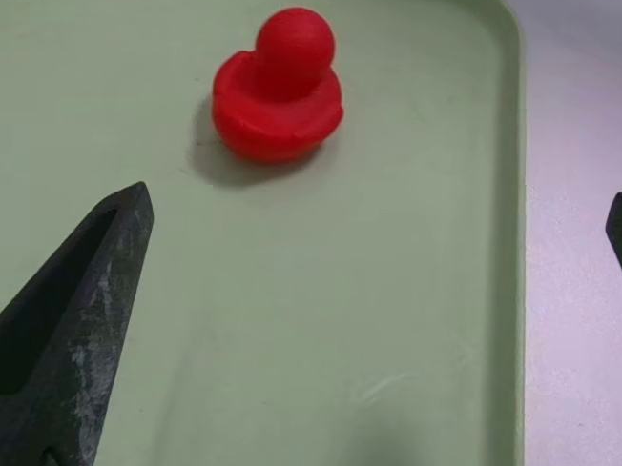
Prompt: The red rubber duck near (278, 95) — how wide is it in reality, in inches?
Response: 1.9 inches.

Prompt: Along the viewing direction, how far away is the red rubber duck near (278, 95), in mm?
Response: 204 millimeters.

